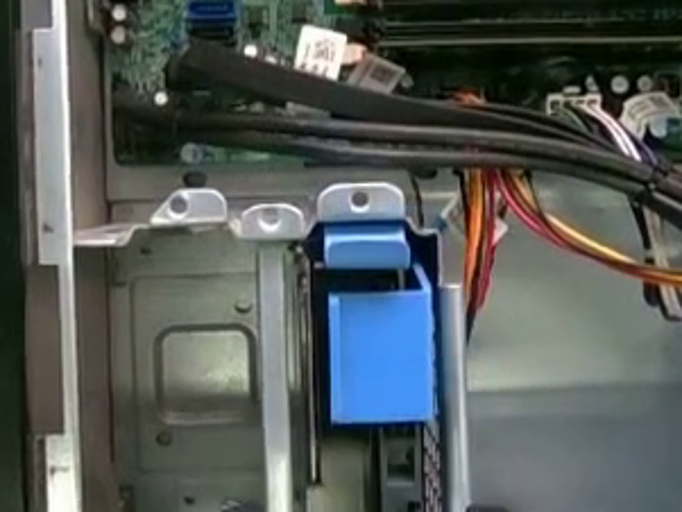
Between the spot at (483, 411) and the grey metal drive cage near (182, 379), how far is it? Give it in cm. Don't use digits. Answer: Eleven centimetres.
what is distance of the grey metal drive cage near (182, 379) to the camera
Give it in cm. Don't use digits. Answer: Thirty-three centimetres.
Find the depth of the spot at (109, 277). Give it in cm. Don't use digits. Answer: Thirty-three centimetres.
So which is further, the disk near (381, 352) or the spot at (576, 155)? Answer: The spot at (576, 155).
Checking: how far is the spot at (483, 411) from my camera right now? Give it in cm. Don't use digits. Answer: Thirty-four centimetres.
